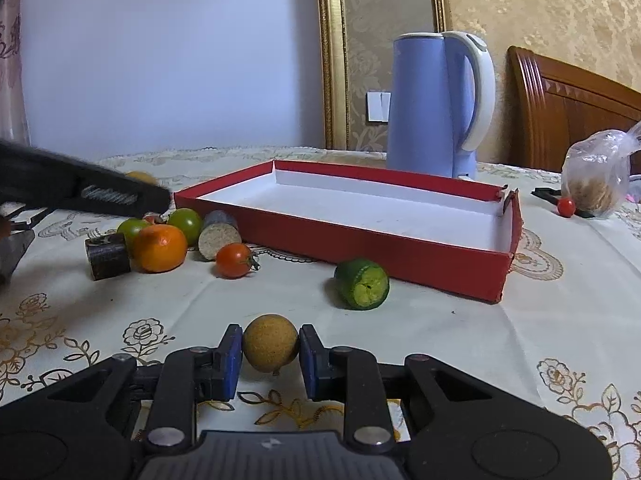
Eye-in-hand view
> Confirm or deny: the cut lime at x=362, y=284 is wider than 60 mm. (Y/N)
N.
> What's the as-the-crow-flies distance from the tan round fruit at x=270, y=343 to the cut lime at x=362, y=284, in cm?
10 cm.
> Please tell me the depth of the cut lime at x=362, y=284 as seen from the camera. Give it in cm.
21 cm.
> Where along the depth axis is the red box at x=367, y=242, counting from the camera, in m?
0.24 m.
